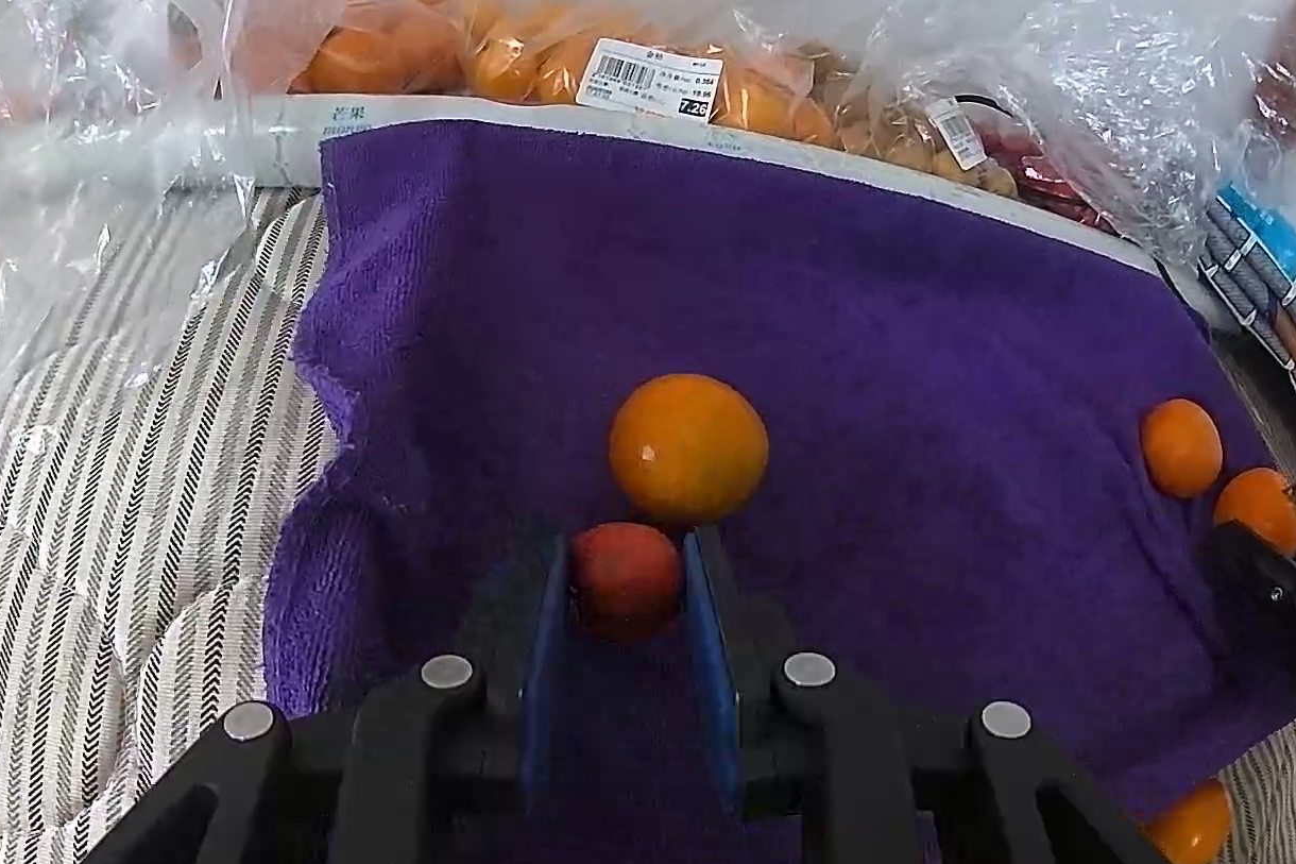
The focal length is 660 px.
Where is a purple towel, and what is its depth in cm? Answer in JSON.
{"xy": [848, 324], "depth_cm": 20.7}
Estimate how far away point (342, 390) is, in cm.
11.1
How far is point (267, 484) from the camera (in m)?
0.142
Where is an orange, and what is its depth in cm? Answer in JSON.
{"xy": [688, 449], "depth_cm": 13.4}
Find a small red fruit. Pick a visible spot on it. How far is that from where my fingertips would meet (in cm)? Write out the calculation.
Where the fingertips would meet: at (622, 551), depth: about 13.1 cm
Small red fruit: at (625, 576), depth: about 11.6 cm
Ahead = object depth - fingertip depth = 11.6 - 13.1 = -1.5 cm
Right of the fingertips: about 0.0 cm
Down from the fingertips: about 0.1 cm
Straight-line distance = sqrt(ahead^2 + right^2 + down^2) = sqrt((-1.5)^2 + 0.0^2 + 0.1^2) = 1.5 cm
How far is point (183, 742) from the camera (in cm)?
9.8
